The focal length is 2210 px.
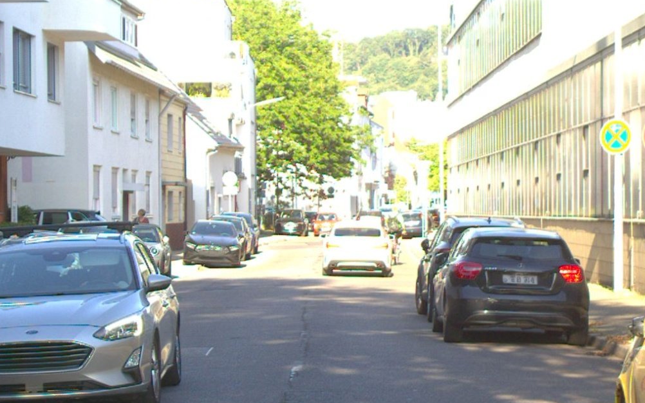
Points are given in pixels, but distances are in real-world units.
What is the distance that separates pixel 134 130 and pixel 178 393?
53698mm

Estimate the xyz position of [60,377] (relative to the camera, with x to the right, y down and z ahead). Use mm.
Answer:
(-2078, 1387, 17413)

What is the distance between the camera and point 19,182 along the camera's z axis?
2339 inches

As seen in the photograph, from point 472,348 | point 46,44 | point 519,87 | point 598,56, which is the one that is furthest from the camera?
point 519,87

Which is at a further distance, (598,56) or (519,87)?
(519,87)

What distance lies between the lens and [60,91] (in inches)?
2239

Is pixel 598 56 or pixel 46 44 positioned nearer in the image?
pixel 598 56

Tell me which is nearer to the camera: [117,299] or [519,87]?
[117,299]

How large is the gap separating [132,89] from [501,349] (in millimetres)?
47239

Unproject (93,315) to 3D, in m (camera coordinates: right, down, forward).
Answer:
(-1.84, 0.91, 17.71)

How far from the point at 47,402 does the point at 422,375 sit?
5.33 metres

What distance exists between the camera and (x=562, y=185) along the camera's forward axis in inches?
2155

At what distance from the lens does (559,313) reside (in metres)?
26.8

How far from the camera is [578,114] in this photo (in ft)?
165

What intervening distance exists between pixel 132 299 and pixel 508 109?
2036 inches

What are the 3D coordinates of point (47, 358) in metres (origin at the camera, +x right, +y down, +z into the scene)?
(-2.19, 1.24, 17.45)

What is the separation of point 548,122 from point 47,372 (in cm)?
4111

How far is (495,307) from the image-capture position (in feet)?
88.0

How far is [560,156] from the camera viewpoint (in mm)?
54283

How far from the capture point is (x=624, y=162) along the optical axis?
140 ft

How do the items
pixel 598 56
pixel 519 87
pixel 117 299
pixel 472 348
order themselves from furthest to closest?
1. pixel 519 87
2. pixel 598 56
3. pixel 472 348
4. pixel 117 299

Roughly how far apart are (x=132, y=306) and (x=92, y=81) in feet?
158

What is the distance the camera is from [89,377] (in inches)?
682
